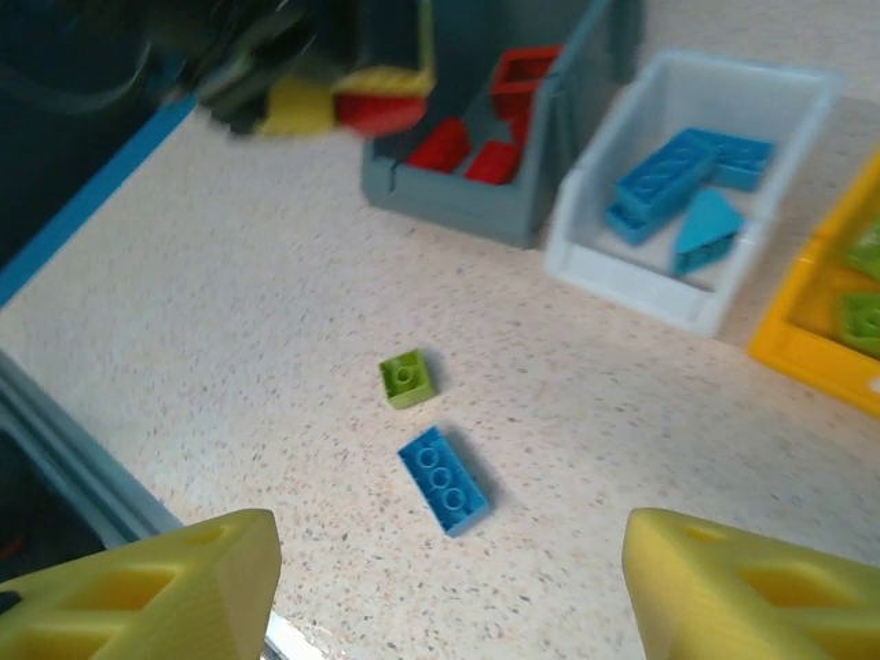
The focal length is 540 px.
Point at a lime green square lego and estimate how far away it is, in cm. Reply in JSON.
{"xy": [407, 384], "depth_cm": 37.8}
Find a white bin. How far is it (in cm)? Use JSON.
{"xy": [765, 102], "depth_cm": 36.3}
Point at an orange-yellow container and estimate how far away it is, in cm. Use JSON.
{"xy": [795, 340], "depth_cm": 29.9}
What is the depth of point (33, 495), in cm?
43.3
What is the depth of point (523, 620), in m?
0.308
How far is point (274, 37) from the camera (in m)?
0.184
